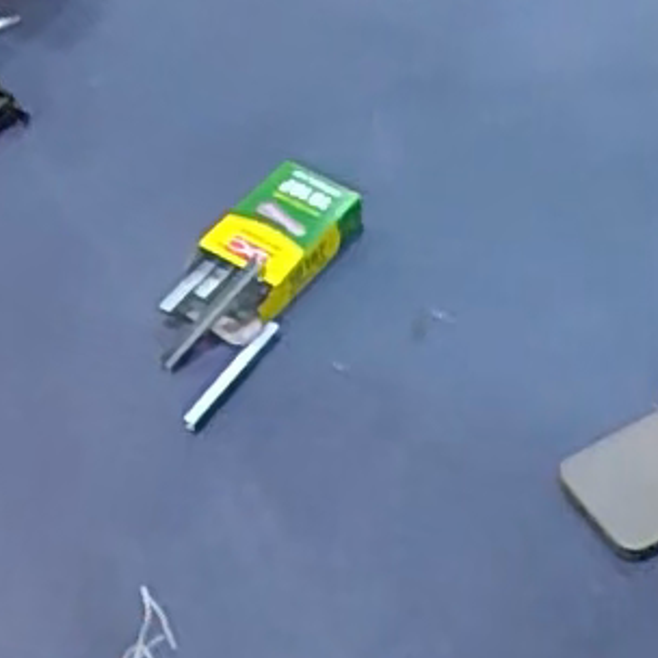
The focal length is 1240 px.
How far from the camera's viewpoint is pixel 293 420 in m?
0.868

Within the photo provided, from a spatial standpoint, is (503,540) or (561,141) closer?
(503,540)

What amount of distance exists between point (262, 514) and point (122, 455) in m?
0.114

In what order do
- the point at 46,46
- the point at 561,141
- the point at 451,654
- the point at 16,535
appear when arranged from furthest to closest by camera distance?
the point at 46,46
the point at 561,141
the point at 16,535
the point at 451,654

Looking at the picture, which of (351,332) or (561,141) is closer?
(351,332)

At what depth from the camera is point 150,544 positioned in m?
0.817

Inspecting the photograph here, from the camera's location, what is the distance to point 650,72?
1107mm

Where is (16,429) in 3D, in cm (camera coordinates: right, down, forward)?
(-22.8, 7.3, 90.4)

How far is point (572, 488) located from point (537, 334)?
0.218 m

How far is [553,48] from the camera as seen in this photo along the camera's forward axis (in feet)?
3.783

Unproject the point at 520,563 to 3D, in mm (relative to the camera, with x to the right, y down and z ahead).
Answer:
(120, 147, 798)

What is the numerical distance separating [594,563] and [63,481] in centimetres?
36.0

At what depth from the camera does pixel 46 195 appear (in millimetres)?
1019

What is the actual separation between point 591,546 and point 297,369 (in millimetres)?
236

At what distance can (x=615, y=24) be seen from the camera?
114.3 centimetres

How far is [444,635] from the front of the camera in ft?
2.542

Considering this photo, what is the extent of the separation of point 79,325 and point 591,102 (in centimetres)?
49.8

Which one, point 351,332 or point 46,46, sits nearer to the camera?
point 351,332

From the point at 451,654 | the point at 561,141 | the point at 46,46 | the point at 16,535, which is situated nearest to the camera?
the point at 451,654

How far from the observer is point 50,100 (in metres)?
1.258

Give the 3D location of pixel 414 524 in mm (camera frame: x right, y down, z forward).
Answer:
(55, 127, 820)

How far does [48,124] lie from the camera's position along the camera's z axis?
1252 millimetres

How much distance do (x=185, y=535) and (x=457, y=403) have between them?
0.690 ft
